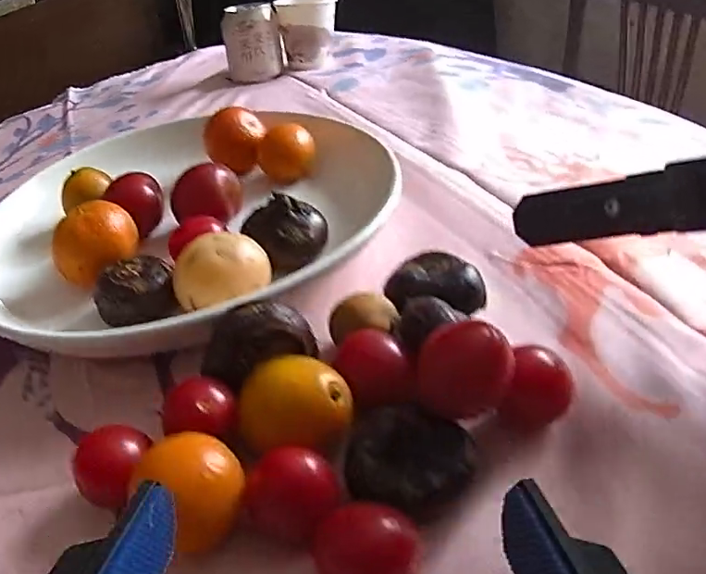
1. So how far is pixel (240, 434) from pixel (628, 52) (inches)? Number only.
39.9
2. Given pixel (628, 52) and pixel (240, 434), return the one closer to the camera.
pixel (240, 434)
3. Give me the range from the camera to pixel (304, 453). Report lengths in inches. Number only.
6.4
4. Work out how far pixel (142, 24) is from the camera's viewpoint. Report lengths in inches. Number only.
46.6
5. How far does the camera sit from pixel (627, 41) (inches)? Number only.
34.8
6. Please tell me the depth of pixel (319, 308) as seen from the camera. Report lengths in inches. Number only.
10.4
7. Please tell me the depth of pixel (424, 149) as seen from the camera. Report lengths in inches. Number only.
16.3
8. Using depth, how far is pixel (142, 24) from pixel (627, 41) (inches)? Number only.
41.0
